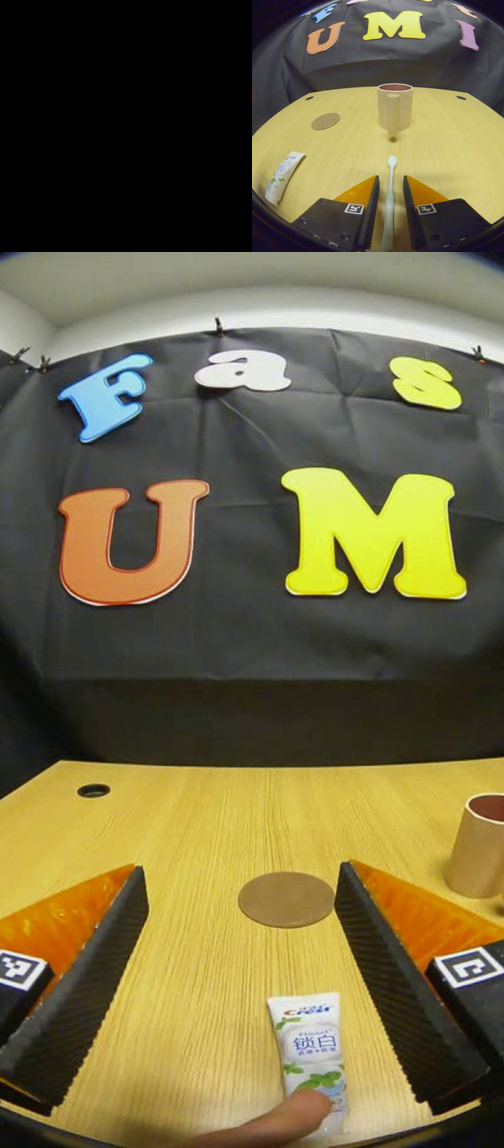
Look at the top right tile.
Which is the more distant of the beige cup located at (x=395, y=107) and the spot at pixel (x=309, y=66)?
spot at pixel (x=309, y=66)
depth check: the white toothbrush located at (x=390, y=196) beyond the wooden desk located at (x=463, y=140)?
No.
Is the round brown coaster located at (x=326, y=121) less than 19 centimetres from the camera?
No.
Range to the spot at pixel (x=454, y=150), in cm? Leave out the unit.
18.7
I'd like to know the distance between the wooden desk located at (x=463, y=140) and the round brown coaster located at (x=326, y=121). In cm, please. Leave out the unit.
38.1
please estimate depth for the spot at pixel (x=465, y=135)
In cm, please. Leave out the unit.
21.8
